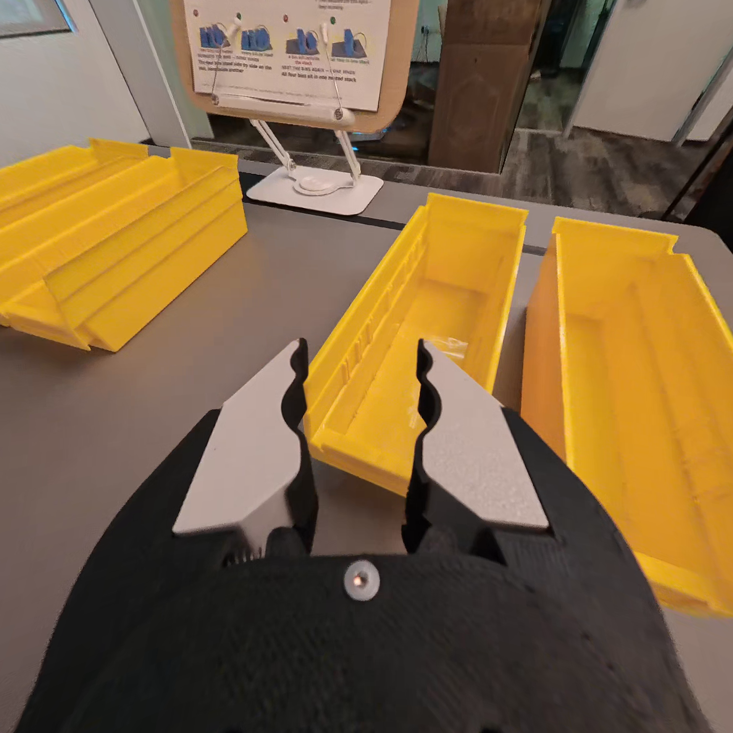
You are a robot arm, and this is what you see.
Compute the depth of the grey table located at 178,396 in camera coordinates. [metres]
0.292 metres
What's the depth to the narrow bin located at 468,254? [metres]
0.364 metres
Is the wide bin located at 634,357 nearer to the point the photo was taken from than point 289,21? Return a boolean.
True
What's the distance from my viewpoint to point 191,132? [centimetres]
303.3 centimetres
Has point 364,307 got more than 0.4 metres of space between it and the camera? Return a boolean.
False
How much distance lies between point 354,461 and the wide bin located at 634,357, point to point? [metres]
0.277 metres
